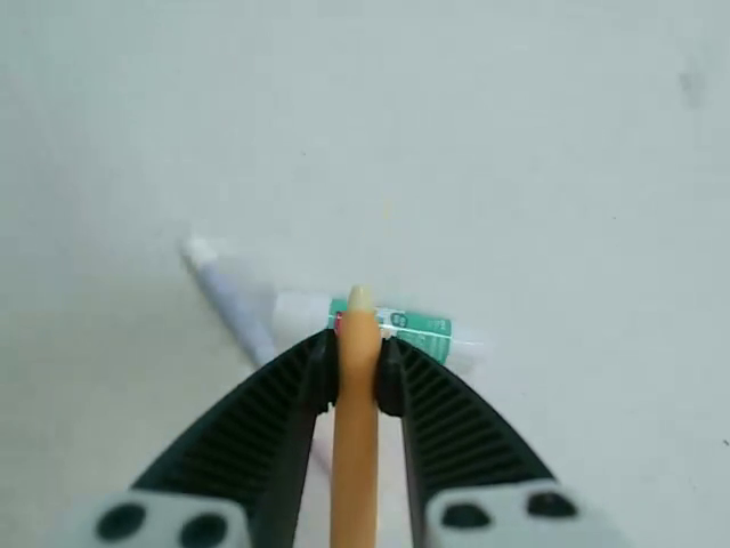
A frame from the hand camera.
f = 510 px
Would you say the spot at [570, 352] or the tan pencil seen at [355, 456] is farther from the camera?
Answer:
My answer is the spot at [570, 352].
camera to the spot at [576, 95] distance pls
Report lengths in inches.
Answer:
The spot at [576, 95] sits about 9.4 in away.
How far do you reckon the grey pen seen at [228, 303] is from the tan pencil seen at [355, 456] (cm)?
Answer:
Roughly 11.8 cm.
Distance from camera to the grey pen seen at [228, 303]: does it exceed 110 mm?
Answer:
Yes
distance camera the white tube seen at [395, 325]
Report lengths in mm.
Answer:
Looks like 217 mm.
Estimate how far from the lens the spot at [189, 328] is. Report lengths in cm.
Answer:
It's about 23.0 cm away.
